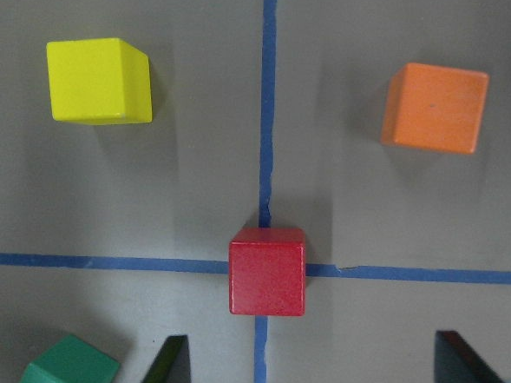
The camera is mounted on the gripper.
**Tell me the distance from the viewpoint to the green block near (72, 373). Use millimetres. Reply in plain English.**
Around 286 mm.

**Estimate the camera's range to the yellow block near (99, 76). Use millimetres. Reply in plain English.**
250 mm.

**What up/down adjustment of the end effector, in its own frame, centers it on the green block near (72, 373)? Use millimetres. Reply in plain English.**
The up/down offset of the green block near (72, 373) from the tool axis, in gripper coordinates, is 82 mm down.

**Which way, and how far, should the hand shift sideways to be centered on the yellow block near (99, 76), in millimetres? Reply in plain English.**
It comes to 124 mm to the left.

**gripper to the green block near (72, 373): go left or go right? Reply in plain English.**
Left, that's it.

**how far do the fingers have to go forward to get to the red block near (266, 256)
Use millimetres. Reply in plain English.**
96 mm ahead.

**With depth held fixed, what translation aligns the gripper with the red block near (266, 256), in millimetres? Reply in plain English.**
That's 20 mm to the left and 9 mm up.

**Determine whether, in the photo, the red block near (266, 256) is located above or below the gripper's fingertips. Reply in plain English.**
In the photo, the red block near (266, 256) is above the gripper's fingertips.

